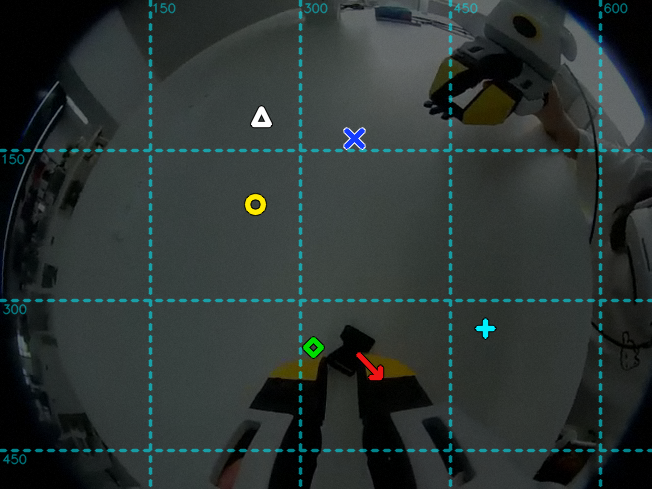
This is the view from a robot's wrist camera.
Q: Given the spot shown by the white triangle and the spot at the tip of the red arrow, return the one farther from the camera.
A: The spot shown by the white triangle is the more distant one.
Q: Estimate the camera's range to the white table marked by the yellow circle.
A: Roughly 161 millimeters.
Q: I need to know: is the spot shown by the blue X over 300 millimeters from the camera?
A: No.
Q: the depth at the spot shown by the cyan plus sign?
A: Depth: 120 millimeters.
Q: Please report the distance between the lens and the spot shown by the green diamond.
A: Close to 127 millimeters.
